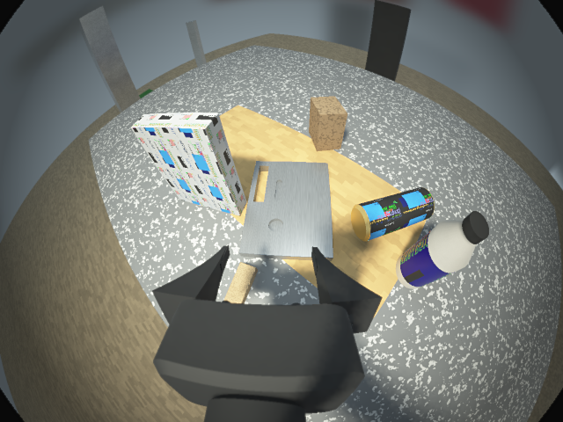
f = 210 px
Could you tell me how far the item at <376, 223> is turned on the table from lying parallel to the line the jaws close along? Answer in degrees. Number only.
15
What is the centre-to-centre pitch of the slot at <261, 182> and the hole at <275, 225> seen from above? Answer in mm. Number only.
81
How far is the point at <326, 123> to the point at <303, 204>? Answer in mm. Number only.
149
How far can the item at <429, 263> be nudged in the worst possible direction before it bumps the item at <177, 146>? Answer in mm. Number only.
247
